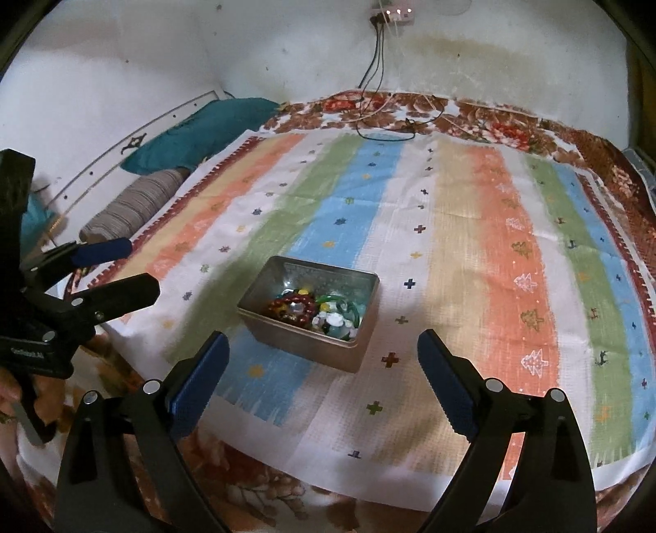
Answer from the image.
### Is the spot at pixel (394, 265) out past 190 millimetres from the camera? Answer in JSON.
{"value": true}

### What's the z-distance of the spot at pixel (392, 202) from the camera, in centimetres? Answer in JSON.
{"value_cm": 45.8}

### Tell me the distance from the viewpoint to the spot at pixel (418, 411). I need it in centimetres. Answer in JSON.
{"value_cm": 21.3}

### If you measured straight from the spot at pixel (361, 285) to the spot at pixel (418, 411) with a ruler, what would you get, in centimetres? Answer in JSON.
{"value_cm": 15.6}

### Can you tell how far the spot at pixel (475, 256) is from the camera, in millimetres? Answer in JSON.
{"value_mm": 341}

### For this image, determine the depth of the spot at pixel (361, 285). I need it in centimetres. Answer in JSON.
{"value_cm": 29.2}

